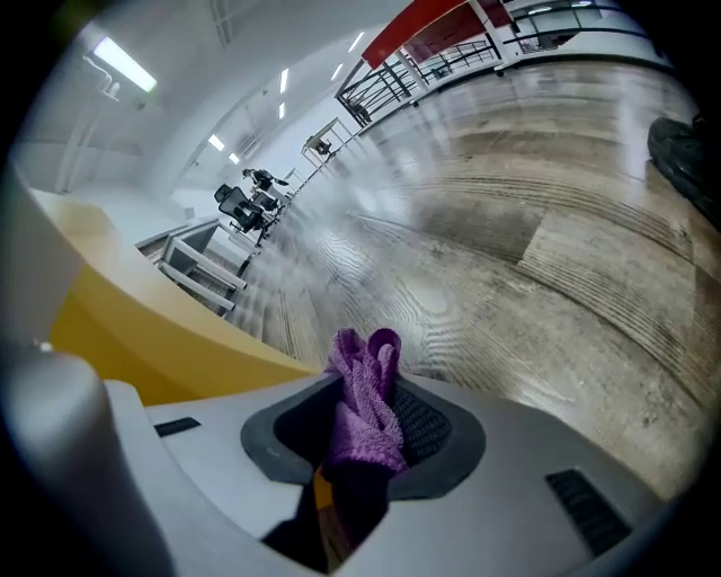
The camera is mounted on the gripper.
**Question:** Length of the straight line joining the point at (479, 311) and the purple cloth at (366, 384)?
1) 27.9 cm
2) 10.8 cm
3) 17.4 cm
4) 44.7 cm
**Answer:** 2

**Question:** How much distance separates the camera from the purple cloth at (366, 384)?
1) 17.1 cm
2) 9.4 cm
**Answer:** 2

**Question:** The point at (479, 311): less than 9 cm from camera?
1) No
2) Yes
**Answer:** 1

**Question:** I wonder if the point at (386, 418) is further away from the camera than the point at (492, 321).
1) Yes
2) No
**Answer:** 2

**Question:** Is the point at (453, 178) farther from the camera than the point at (429, 369), or is it the other way around?
1) the point at (429, 369)
2) the point at (453, 178)
**Answer:** 2

